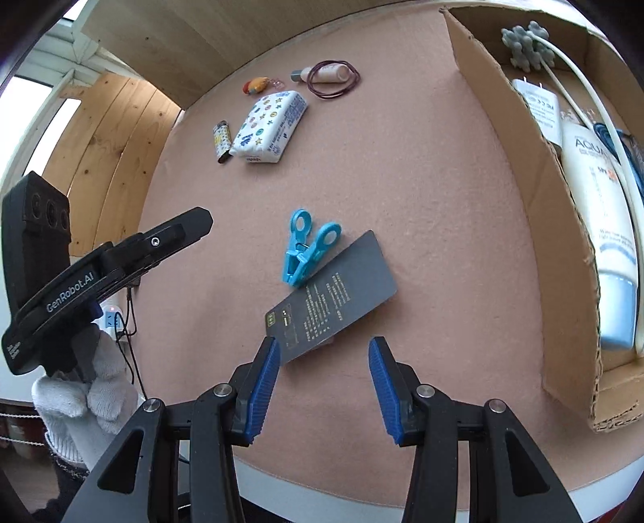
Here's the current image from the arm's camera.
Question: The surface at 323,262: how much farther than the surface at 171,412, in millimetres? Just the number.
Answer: 101

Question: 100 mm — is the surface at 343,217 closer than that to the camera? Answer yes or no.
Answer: no

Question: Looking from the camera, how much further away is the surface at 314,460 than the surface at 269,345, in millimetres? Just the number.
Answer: 41

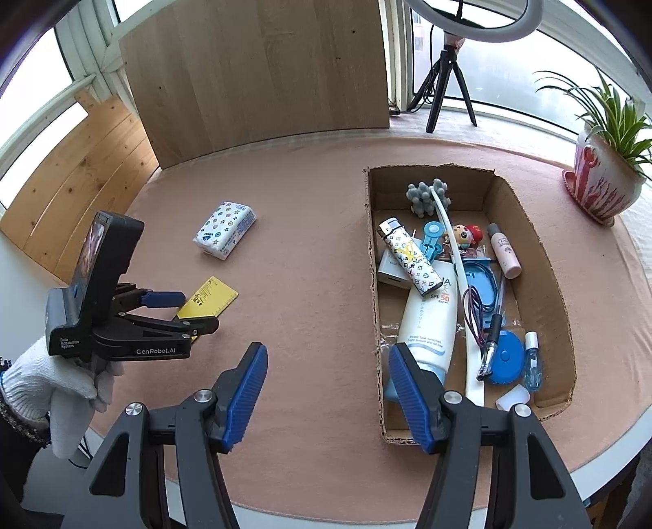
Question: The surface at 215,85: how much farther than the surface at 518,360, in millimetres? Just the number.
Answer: 181

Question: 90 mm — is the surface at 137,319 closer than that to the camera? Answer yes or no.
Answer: no

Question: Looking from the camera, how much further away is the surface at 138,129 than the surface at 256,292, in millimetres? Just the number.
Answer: 164

